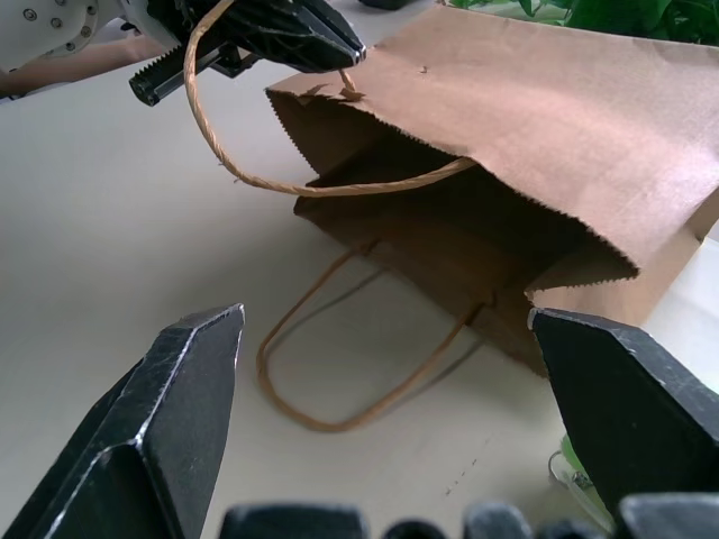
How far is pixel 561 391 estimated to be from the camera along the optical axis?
0.296 feet

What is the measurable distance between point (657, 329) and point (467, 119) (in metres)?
0.139

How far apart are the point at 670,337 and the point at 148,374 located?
0.234 m

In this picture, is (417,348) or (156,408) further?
(417,348)

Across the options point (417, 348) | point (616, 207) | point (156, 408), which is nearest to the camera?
point (156, 408)

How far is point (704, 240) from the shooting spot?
0.252m

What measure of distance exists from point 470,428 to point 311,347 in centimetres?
8.6

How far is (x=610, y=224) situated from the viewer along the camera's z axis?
15.0cm

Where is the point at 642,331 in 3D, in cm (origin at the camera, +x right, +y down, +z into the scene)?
(5.0, 1.1, 7.6)

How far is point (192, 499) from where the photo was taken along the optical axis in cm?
6.8

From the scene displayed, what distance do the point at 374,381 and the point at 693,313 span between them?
0.164 m

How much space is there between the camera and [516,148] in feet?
0.601

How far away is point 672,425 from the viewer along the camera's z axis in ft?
0.202

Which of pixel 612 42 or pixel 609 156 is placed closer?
pixel 609 156

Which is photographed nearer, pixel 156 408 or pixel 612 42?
pixel 156 408

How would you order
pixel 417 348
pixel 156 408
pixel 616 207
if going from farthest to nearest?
1. pixel 417 348
2. pixel 616 207
3. pixel 156 408

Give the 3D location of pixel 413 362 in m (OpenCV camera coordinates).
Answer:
(0.029, 0.045, 0.215)

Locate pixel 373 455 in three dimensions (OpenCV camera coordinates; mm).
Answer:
(8, 76, 180)

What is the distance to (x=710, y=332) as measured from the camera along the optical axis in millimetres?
209

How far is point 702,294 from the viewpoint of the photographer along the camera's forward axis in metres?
0.225

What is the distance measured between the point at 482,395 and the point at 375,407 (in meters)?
0.048

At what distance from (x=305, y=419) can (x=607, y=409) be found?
5.68 inches

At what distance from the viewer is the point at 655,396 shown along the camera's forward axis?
64 mm
